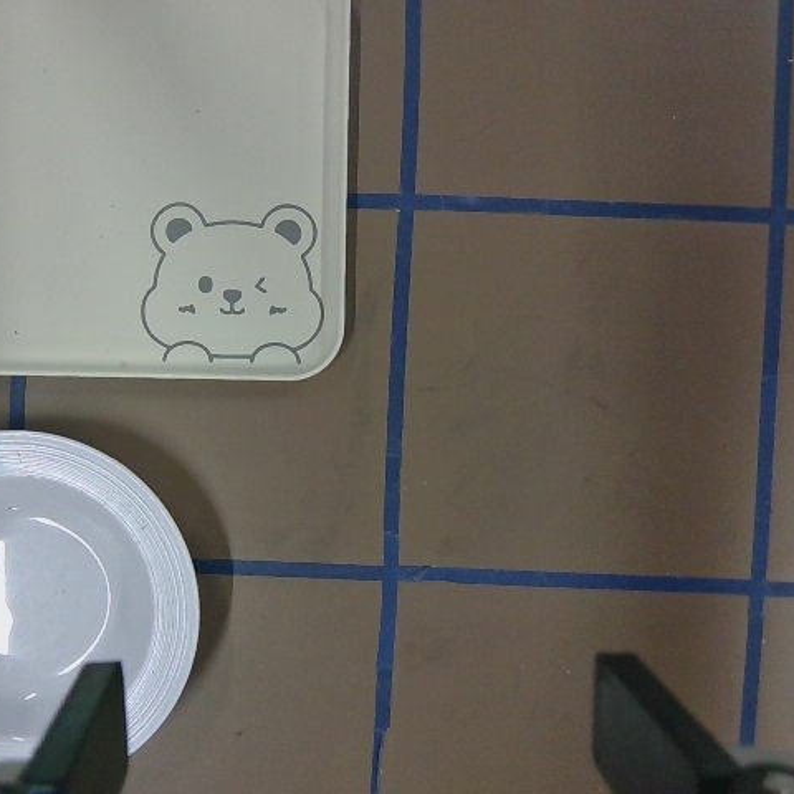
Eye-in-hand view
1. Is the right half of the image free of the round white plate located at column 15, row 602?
Yes
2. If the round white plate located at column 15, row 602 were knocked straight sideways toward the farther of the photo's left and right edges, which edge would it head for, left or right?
Right
